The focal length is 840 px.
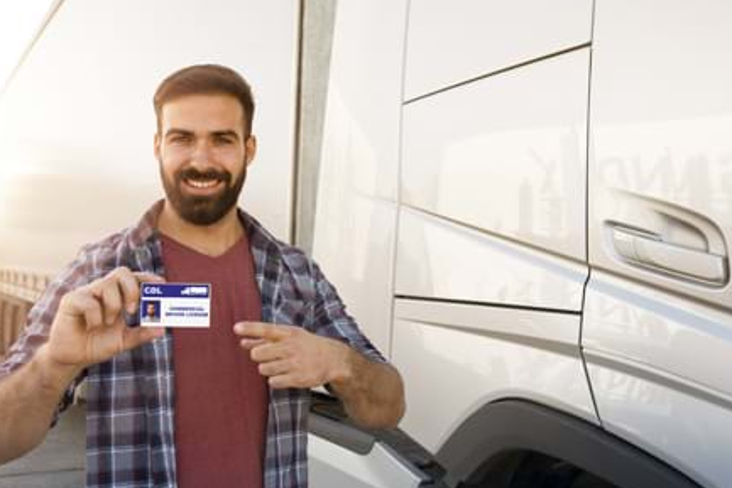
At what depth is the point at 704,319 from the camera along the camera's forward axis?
59.2 inches

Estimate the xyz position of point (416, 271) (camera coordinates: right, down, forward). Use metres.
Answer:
(0.13, 0.07, 2.19)

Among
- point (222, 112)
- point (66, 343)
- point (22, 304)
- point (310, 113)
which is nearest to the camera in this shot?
point (66, 343)

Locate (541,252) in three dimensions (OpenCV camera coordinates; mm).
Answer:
(381, 19, 1821)

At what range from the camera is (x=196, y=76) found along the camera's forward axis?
169 centimetres

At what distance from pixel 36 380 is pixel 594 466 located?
106 centimetres

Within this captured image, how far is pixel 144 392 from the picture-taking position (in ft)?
5.20

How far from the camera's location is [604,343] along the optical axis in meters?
1.65

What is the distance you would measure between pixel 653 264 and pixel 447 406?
0.68 metres

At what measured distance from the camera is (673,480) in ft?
4.92

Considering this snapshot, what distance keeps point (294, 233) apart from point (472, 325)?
1083 millimetres

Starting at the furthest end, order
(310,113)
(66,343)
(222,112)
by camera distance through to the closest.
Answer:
(310,113)
(222,112)
(66,343)

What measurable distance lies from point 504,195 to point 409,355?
524mm

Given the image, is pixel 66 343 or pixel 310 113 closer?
pixel 66 343

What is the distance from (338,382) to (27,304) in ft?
26.1

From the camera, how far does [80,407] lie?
25.9ft

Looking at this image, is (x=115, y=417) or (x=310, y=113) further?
(x=310, y=113)

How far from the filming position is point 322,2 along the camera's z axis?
2.85 meters

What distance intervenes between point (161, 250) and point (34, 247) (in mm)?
7746

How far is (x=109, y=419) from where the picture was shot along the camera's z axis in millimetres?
1557

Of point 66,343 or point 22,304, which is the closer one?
point 66,343

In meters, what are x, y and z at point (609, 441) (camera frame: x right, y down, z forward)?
(0.47, 0.38, 1.61)

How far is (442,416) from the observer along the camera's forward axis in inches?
81.3
